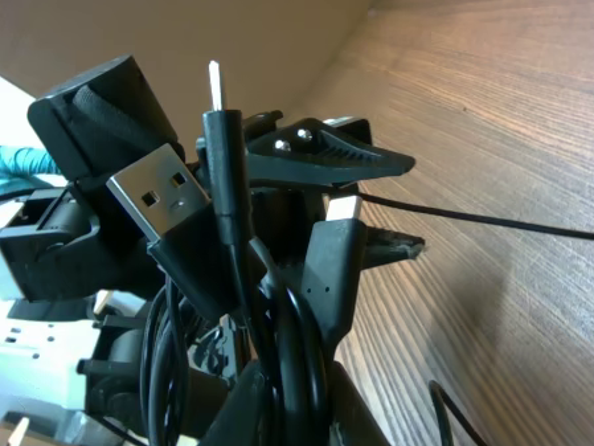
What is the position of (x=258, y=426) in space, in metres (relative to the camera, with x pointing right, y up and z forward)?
(-0.006, -0.031, 0.066)

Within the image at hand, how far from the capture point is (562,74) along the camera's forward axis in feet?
1.11

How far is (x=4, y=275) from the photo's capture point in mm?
279

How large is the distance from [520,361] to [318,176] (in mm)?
170

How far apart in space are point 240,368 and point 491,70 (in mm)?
398

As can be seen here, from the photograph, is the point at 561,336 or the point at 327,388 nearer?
the point at 327,388

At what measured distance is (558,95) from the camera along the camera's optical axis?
329 mm

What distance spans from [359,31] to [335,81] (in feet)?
0.41

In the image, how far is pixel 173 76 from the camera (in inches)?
31.45

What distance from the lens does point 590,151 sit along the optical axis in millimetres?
283

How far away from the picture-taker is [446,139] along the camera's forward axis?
416 mm

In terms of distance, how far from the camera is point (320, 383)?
84 millimetres

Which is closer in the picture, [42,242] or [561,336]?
[561,336]

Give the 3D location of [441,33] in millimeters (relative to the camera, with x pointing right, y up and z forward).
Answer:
(179, 235, 530)

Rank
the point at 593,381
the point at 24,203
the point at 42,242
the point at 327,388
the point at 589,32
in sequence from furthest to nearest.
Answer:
the point at 589,32 → the point at 24,203 → the point at 42,242 → the point at 593,381 → the point at 327,388

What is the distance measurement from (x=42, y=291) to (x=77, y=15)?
644 mm

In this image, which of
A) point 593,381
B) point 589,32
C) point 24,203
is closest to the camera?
point 593,381

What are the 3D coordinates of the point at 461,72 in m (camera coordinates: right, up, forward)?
(0.174, 0.160, 0.453)

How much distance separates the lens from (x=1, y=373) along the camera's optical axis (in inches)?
13.24

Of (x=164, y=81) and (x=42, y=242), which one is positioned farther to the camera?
(x=164, y=81)

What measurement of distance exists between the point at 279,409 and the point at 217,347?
1.486ft

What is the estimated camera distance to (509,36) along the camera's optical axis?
418 millimetres

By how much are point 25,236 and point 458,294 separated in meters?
0.29
